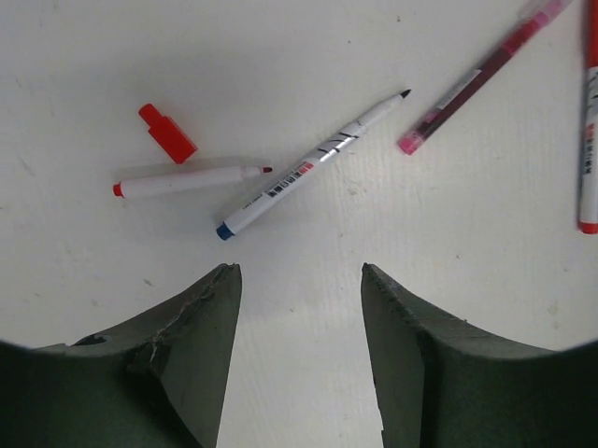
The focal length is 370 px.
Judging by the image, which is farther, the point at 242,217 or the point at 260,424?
the point at 260,424

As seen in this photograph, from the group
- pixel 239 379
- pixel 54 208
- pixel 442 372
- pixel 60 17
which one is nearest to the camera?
pixel 442 372

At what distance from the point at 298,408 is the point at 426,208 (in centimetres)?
15.8

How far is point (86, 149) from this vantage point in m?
0.202

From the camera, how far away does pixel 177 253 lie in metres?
0.219

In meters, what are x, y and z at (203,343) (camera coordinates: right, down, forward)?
(-0.025, 0.030, 0.095)

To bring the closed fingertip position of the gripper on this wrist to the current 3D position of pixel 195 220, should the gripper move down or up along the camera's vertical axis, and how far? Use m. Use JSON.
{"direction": "up", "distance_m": 0.022}

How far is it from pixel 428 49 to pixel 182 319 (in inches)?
7.74

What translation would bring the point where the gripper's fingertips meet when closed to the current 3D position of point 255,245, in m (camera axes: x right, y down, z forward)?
(-0.027, -0.007, 0.072)

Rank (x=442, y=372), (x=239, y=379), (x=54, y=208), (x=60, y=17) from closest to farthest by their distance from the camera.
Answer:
(x=442, y=372), (x=60, y=17), (x=54, y=208), (x=239, y=379)

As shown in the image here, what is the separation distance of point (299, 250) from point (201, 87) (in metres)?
0.108

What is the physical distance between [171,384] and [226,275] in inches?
2.12

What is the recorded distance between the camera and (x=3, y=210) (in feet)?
0.675

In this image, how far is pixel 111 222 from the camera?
0.695 feet

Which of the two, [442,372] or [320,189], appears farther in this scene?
[320,189]

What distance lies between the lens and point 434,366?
0.065 metres

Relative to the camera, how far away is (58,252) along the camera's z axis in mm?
213

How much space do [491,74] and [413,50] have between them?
0.151 feet

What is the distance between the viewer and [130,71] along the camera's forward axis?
19.5cm

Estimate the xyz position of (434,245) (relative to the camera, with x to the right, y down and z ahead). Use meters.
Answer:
(0.085, 0.011, 0.230)

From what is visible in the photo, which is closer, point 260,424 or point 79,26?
point 79,26

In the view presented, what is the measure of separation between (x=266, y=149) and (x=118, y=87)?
0.284 feet

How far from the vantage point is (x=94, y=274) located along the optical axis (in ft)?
0.715

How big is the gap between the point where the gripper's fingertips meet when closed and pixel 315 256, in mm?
77

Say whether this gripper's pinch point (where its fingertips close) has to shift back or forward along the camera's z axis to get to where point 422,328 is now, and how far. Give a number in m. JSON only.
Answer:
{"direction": "back", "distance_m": 0.068}

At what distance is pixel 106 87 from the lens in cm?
19.6

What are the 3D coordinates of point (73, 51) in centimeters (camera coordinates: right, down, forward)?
(-11.9, -9.3, 19.1)
